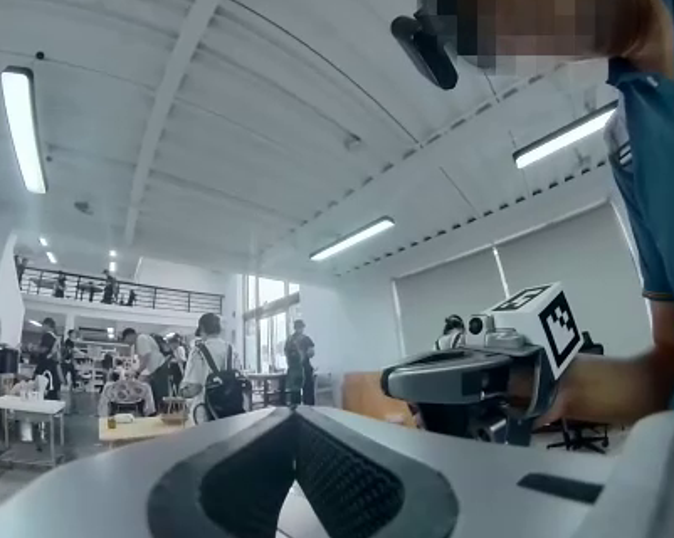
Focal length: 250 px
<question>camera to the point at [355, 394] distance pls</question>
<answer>13.7 ft</answer>
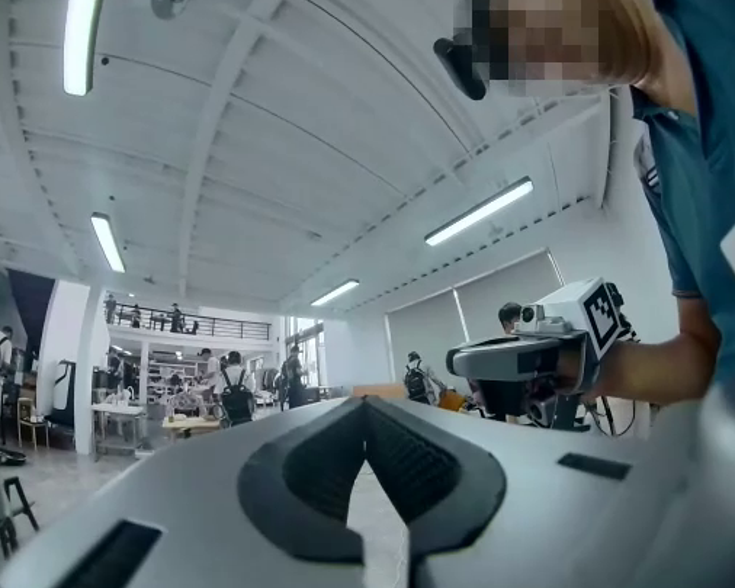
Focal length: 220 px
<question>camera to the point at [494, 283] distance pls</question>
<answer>10.7 ft</answer>
